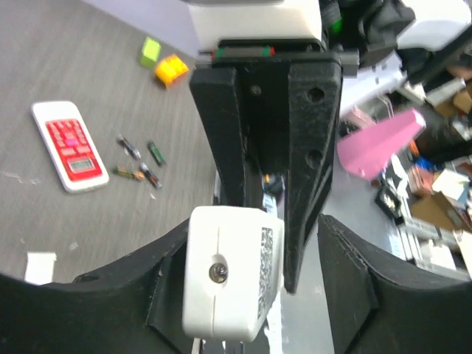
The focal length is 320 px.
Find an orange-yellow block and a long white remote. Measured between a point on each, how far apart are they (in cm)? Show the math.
Orange-yellow block: pixel (171, 69), depth ≈ 57.8 cm
Long white remote: pixel (76, 158), depth ≈ 42.1 cm
Offset across the image ≈ 18.9 cm
Depth offset = 57.8 − 42.1 = 15.7 cm
Distance = √(offset across the image² + depth offset²) = √(18.9² + 15.7²) = 24.6 cm
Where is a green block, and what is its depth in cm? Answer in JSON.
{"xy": [150, 54], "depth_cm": 58.2}
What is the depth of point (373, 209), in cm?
80.1
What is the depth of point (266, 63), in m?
0.146
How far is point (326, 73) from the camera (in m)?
0.137
